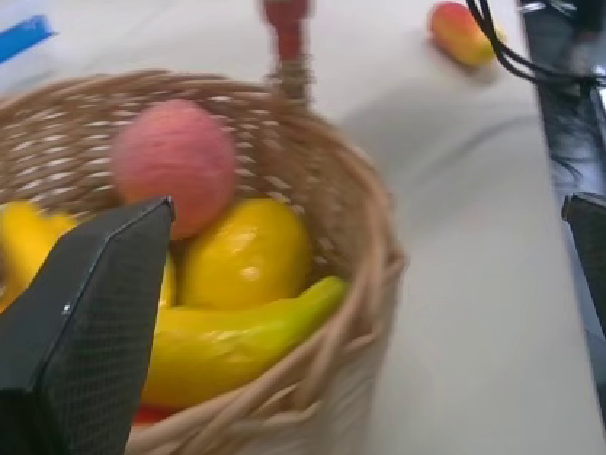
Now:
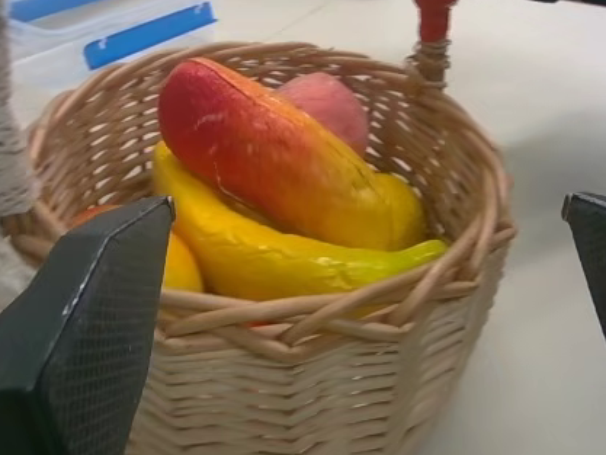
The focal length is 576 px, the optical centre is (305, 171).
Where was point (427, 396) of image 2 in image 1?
[343, 447]
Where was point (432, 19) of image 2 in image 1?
[286, 36]
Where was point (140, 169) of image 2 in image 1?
out of view
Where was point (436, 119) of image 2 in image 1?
[307, 137]
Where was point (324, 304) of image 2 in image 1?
[221, 409]
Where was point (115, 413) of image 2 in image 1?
on the gripper
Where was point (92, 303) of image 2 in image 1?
on the gripper
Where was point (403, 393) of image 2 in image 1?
out of view
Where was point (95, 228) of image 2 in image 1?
on the gripper
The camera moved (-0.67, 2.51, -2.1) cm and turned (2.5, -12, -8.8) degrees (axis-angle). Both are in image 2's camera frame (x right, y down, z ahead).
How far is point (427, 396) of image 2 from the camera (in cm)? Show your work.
Match in image 1: (343, 447)
Lens distortion: small
Corrected for the turn = (343, 447) rotated by (-2.5, 12, 8.8) degrees = (422, 499)
Parallax in y = 499 - 396 = 103 px
Pixels from centre = 499 - 171 = 328 px
Depth = (focal length * move down - pixels from centre * move ahead) / parallax = (576 * 2.51 - 328 * (-2.1)) / 103 = (1445.76 - (-688.8)) / 103 = 2134.56 / 103 = 20.7 cm
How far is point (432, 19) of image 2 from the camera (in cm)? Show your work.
Match in image 1: (286, 36)
Lens distortion: small
Corrected for the turn = (286, 36) rotated by (-2.5, 12, 8.8) degrees = (426, 68)
Parallax in y = 68 - 19 = 49 px
Pixels from centre = 68 - 171 = -103 px
Depth = (focal length * move down - pixels from centre * move ahead) / parallax = (576 * 2.51 - (-103) * (-2.1)) / 49 = (1445.76 - 216.3) / 49 = 1229.46 / 49 = 25.1 cm
